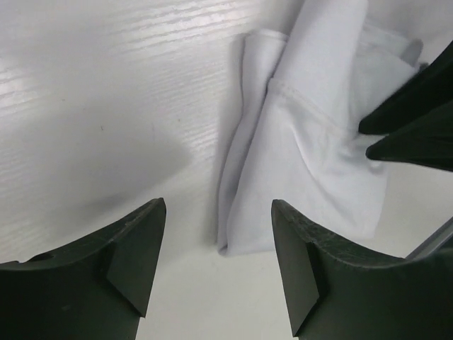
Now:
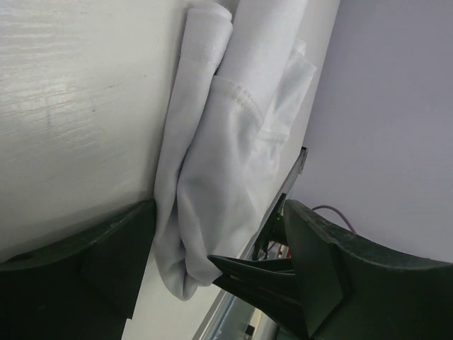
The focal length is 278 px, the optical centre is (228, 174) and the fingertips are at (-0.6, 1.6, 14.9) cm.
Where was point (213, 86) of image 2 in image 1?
[267, 88]
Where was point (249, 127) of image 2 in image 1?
[305, 120]
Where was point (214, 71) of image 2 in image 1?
[266, 77]
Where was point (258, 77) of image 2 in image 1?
[306, 75]
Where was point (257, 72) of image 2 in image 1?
[303, 71]
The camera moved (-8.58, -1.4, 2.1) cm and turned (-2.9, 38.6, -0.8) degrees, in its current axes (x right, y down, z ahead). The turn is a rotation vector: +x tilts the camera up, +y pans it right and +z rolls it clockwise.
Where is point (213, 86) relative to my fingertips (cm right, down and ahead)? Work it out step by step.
Same point in image 1: (267, 88)
Lens distortion: small
Corrected for the turn = (267, 88) rotated by (2.9, -38.6, 0.8) degrees = (64, 57)
Disparity in x = 64 − 213 = -149 px
Pixels from centre = 64 − 228 = -164 px
Depth = (focal length × move right − pixels from centre × move ahead) / disparity = (278 × (-8.58) − (-164) × 2.1) / (-149) = (-2385.24 − (-344.4)) / (-149) = -2040.84 / (-149) = 13.7 cm
Right of the camera = (x − centre x) × depth / focal length = (213 − 228) × 13.7 / 278 = -0.7 cm
Down from the camera = (y − centre y) × depth / focal length = (86 − 174) × 13.7 / 278 = -4.3 cm
Offset = (right, down, depth) − fingertips = (-0.7, -4.3, 13.7) − (-0.6, 1.6, 14.9) = (-0.1, -5.9, -1.2) cm
Is that point where the fingertips would close? no
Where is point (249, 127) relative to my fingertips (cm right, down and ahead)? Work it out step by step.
Same point in image 1: (305, 120)
Lens distortion: small
Corrected for the turn = (305, 120) rotated by (2.9, -38.6, 0.8) degrees = (110, 102)
Disparity in x = 110 − 249 = -139 px
Pixels from centre = 110 − 228 = -118 px
Depth = (focal length × move right − pixels from centre × move ahead) / disparity = (278 × (-8.58) − (-118) × 2.1) / (-139) = (-2385.24 − (-247.8)) / (-139) = -2137.44 / (-139) = 15.4 cm
Right of the camera = (x − centre x) × depth / focal length = (249 − 228) × 15.4 / 278 = 1.2 cm
Down from the camera = (y − centre y) × depth / focal length = (127 − 174) × 15.4 / 278 = -2.6 cm
Offset = (right, down, depth) − fingertips = (1.2, -2.6, 15.4) − (-0.6, 1.6, 14.9) = (1.8, -4.2, 0.5) cm
Is that point where the fingertips would close? no
